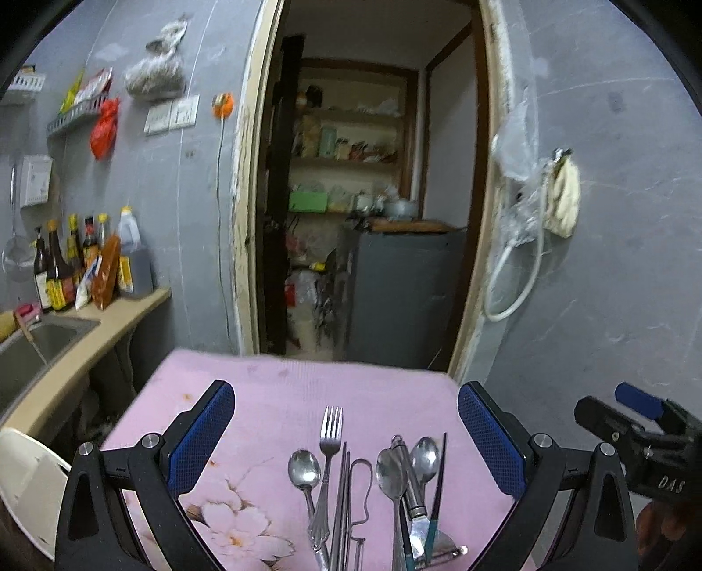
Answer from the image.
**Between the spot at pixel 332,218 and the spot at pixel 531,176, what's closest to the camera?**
The spot at pixel 531,176 sits closer.

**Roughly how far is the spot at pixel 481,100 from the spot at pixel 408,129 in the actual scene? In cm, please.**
That's roughly 110 cm.

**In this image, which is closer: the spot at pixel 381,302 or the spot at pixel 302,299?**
The spot at pixel 381,302 sits closer.

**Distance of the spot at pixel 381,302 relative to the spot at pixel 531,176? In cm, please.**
Around 76 cm, point to point.

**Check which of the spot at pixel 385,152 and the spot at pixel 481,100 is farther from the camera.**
The spot at pixel 385,152 is the farther one.

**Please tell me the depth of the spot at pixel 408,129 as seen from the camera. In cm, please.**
154 cm.

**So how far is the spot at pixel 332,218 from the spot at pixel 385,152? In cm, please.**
Roughly 63 cm.

